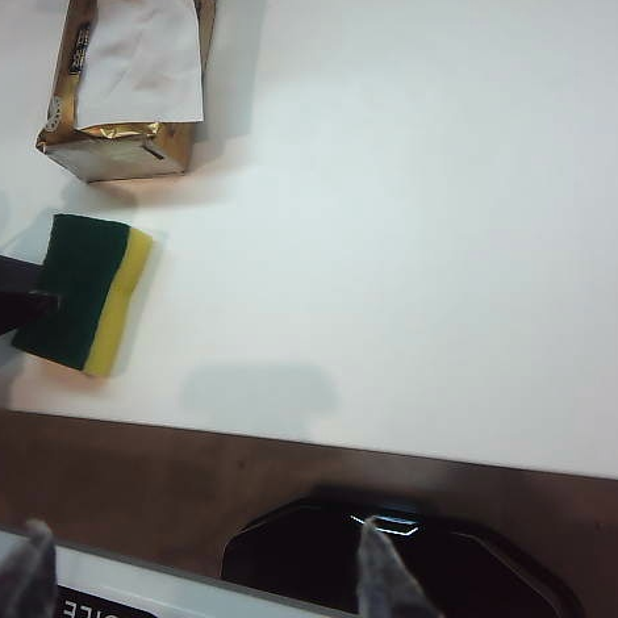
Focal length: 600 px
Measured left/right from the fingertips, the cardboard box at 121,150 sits 9.5 cm to the left.
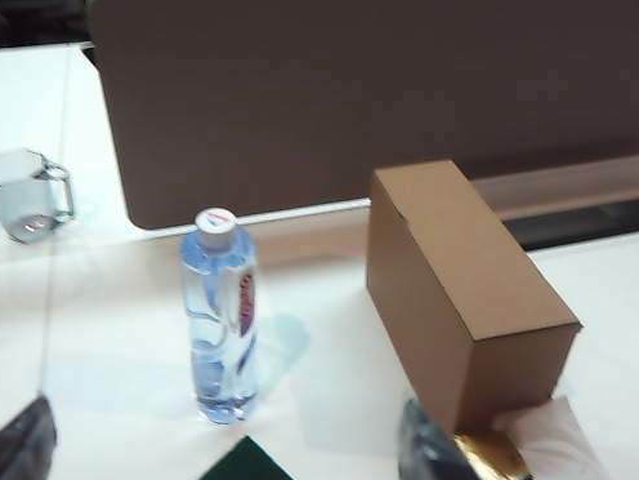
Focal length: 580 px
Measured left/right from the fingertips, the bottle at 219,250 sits 4.2 cm to the left.
